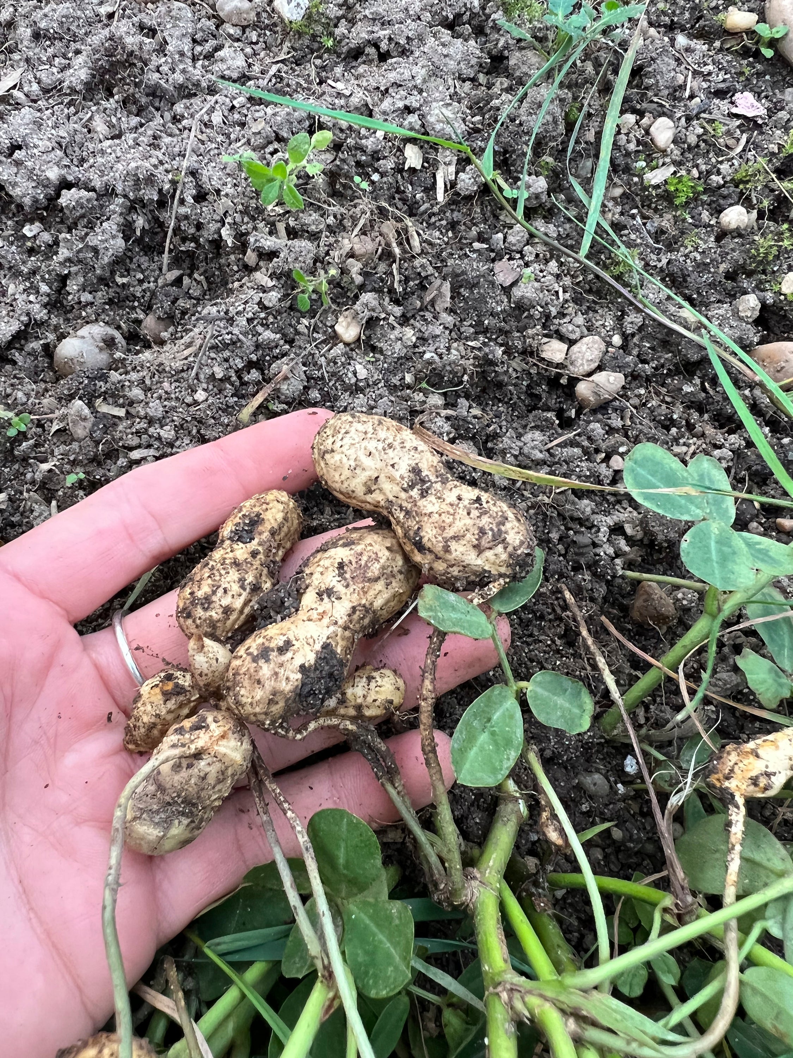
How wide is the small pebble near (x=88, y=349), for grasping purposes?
~0.011 m
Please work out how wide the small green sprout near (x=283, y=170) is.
~0.021 m
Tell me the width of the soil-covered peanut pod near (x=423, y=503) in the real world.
~0.018 m
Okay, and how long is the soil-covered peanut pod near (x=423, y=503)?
~0.054 m
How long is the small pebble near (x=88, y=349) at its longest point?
~0.018 m
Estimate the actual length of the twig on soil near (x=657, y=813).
~0.061 m
